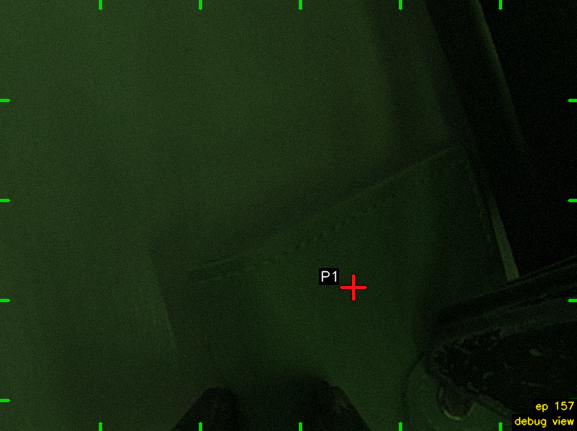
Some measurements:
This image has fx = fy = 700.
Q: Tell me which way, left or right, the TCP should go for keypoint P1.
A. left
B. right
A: B
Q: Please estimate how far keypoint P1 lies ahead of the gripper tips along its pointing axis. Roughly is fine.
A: 2 cm
